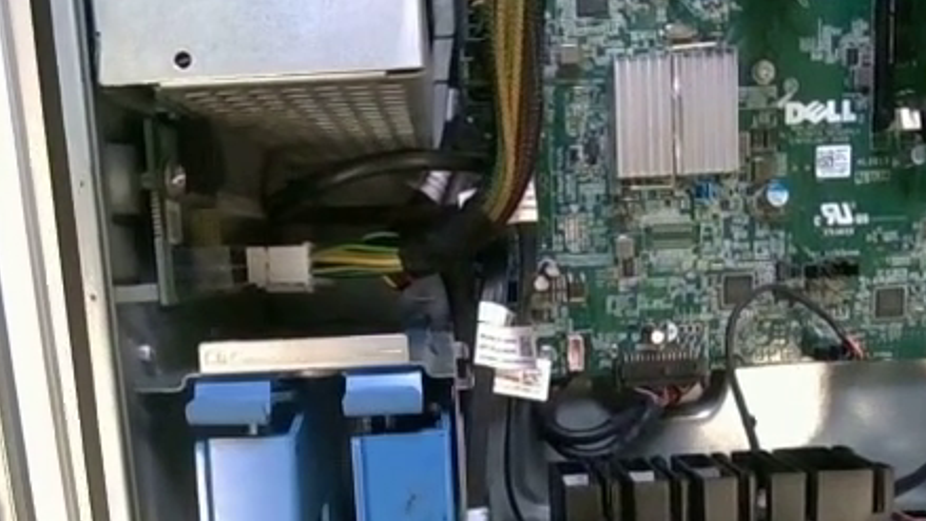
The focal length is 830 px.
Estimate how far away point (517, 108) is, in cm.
22.7
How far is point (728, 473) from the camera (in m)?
0.252
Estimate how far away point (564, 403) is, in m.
0.323
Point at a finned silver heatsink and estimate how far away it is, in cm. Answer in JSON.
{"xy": [673, 100], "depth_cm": 29.4}
